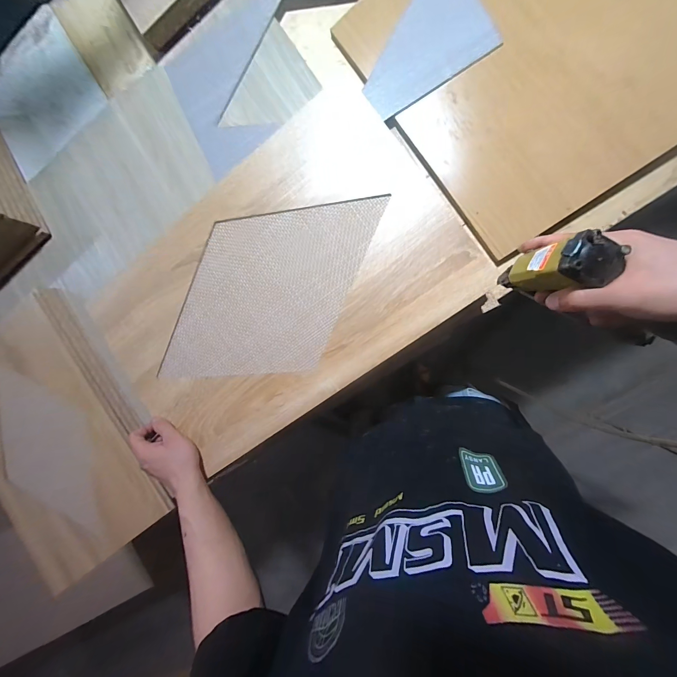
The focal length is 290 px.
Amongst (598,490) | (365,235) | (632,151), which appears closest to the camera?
(365,235)

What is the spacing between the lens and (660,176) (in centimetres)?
49.2

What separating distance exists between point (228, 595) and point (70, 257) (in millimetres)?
789

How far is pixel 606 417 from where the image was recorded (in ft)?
3.523

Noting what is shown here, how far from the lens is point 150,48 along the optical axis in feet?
2.165

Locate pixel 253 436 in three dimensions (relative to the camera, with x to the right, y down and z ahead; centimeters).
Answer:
(-13.8, 15.9, 47.2)

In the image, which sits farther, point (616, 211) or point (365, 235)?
point (616, 211)

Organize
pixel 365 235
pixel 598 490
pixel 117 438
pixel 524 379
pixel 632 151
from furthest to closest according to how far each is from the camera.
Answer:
pixel 524 379 → pixel 598 490 → pixel 117 438 → pixel 632 151 → pixel 365 235

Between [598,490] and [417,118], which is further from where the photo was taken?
[598,490]

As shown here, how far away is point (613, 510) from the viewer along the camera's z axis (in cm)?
79.7

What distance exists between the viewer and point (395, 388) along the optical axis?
3.634 feet

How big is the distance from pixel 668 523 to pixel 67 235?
62.57 inches

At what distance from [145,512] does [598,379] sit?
1565mm

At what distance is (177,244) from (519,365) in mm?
1239

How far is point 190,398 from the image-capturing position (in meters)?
0.496

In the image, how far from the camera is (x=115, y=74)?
0.663 metres

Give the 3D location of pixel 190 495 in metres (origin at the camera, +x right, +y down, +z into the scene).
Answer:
(-0.223, 0.236, 0.435)

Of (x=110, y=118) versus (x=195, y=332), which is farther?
(x=110, y=118)

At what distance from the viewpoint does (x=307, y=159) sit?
442 mm

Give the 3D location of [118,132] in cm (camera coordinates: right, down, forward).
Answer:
(-49.2, -46.1, 64.8)

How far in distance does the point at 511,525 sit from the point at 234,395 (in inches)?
15.57

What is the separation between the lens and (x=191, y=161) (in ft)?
2.055

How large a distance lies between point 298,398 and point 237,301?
185 mm
